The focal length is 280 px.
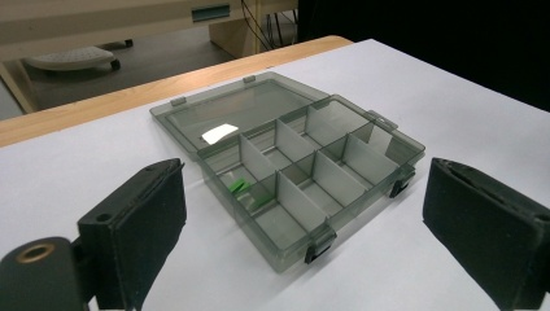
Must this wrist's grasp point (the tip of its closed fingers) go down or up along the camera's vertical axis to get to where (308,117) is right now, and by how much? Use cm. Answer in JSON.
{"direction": "up", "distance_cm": 5.4}

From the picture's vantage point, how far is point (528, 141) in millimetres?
377

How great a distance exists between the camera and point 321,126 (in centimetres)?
33.1

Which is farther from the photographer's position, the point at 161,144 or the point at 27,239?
the point at 161,144

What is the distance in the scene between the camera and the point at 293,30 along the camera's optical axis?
2.02m

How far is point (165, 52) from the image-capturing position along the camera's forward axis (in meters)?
1.91

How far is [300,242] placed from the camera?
206 mm

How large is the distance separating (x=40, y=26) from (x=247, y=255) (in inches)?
52.65

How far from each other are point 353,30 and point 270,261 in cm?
120.9

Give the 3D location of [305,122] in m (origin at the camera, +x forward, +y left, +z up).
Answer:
(0.351, -0.037, 0.041)

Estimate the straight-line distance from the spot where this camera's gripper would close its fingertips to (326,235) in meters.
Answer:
0.12

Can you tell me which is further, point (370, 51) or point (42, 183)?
point (370, 51)

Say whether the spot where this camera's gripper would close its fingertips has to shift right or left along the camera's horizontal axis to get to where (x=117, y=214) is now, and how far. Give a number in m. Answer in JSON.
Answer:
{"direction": "left", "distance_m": 0.044}

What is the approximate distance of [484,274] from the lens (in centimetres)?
7.2

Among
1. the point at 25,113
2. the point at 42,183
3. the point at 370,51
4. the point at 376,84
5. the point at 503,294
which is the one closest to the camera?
the point at 503,294

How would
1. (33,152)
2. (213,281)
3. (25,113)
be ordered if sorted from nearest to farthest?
(213,281) < (33,152) < (25,113)

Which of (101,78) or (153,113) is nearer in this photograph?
(153,113)

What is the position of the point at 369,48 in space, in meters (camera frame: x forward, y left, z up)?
(0.581, -0.194, 0.222)

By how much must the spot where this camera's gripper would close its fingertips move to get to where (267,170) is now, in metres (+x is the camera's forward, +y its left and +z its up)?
(0.155, 0.017, -0.007)

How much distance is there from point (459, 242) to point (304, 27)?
1.59 metres

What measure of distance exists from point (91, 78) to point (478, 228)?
1956 millimetres

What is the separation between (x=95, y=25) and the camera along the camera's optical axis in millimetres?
1170

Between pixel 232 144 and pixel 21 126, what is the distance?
0.31m

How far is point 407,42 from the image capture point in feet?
3.26

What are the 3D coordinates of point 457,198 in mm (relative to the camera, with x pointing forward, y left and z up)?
(79, -52, -12)

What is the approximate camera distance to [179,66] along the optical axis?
1762mm

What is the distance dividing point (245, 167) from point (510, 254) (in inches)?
10.23
